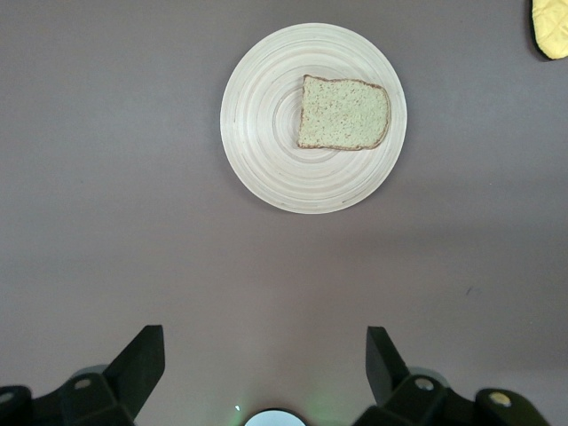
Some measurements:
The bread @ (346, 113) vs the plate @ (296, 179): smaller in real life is the bread.
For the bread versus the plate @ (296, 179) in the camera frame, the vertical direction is up.
